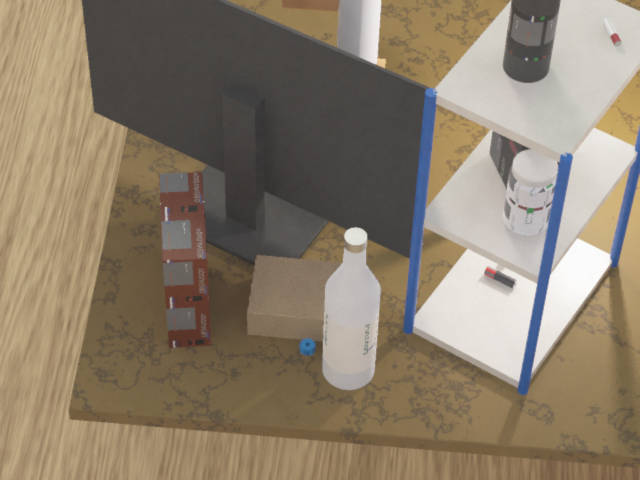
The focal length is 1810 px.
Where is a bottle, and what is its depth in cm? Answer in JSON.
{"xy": [351, 317], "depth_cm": 247.0}
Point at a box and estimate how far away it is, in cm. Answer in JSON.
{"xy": [185, 259], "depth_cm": 248.9}
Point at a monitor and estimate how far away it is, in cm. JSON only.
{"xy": [262, 121], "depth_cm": 261.2}
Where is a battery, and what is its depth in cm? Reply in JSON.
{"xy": [612, 32], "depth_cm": 234.7}
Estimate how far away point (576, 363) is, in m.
2.642
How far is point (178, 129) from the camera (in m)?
2.749
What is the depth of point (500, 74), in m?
2.309
